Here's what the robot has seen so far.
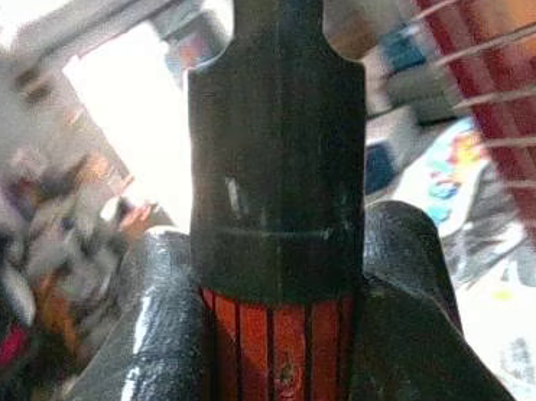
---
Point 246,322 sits 73 mm from the camera.
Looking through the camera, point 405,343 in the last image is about 67 mm away.
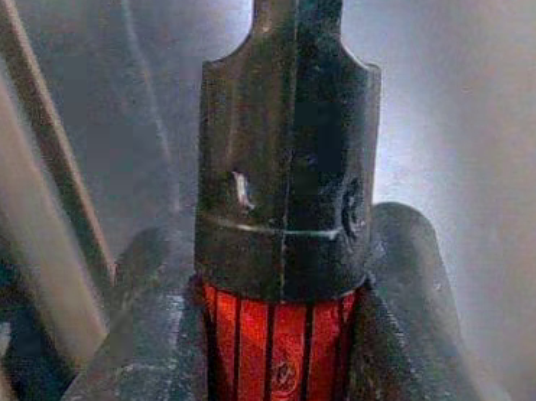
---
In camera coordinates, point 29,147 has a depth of 283 mm.
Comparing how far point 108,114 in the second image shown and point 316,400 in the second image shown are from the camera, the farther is point 108,114 in the second image shown.
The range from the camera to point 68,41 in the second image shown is 257 mm.
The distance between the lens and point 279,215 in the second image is 66 mm.
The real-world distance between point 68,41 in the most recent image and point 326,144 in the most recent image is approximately 222 mm.
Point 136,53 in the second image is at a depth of 275 mm.
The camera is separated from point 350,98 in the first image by 69 mm.
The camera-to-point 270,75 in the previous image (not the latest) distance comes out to 66 mm.
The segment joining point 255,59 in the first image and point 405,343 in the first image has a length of 36 mm.
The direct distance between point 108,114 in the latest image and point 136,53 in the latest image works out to 31 mm.
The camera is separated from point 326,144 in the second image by 65 mm.
